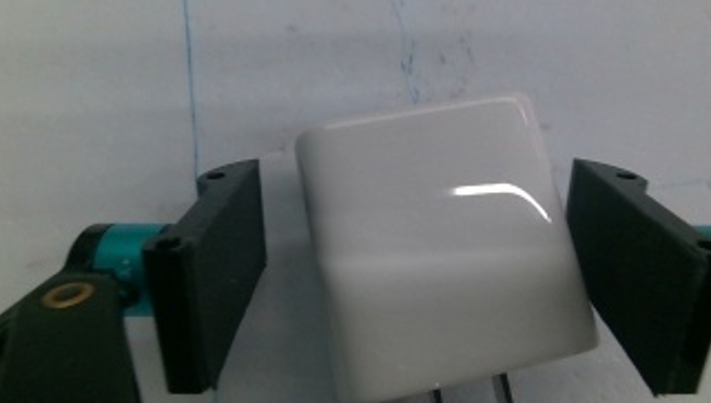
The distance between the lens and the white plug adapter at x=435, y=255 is 82 mm.
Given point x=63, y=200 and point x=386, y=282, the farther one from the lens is point x=63, y=200.
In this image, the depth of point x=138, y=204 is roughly 109 mm.
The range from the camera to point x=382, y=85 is 118 mm.
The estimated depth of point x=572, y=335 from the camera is 81 mm.
